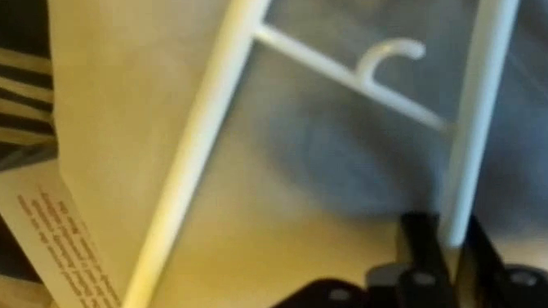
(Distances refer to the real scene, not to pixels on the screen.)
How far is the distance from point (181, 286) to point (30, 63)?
99 millimetres

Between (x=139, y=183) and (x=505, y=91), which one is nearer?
(x=505, y=91)

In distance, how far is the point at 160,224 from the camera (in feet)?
0.590

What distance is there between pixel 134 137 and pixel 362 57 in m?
0.068

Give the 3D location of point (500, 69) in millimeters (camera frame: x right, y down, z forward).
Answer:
(55, -20, 142)

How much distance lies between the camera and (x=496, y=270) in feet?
0.414

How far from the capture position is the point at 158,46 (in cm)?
16.3

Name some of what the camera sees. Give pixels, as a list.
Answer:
- coat hanger [491, 51]

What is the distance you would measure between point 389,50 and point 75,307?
0.148 metres

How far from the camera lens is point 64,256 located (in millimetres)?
210

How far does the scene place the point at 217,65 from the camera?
0.520 feet

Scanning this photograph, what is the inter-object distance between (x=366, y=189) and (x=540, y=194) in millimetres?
48

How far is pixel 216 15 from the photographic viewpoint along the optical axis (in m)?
0.157

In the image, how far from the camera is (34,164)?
19.6 cm

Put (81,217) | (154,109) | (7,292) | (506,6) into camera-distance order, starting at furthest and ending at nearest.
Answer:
(7,292) > (81,217) > (154,109) > (506,6)

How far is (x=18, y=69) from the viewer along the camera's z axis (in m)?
0.224

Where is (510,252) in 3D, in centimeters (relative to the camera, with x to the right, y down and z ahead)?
(6.8, 2.8, 16.6)

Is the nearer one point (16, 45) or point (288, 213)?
point (288, 213)
